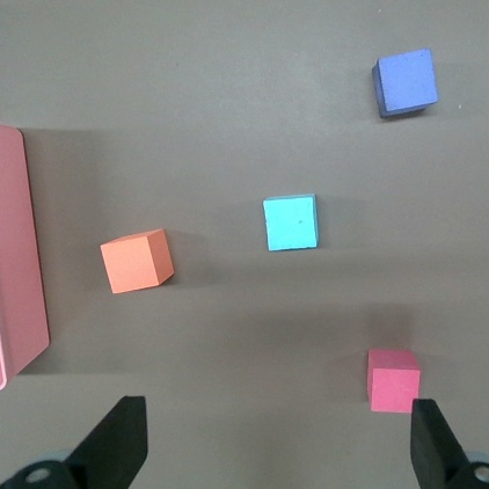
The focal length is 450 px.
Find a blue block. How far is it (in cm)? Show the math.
Position in the image: (402, 77)
Edge pixels: (399, 55), (411, 110)
Apparent size = sqrt((411 - 399)^2 + (110 - 55)^2) = 56 px
Actual size: about 6.1 cm
Depth = focal length * actual size / apparent size = 450 * 6.1 / 56 = 49.0 cm
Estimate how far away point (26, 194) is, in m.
0.579
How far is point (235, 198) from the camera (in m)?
0.585
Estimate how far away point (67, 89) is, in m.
0.567
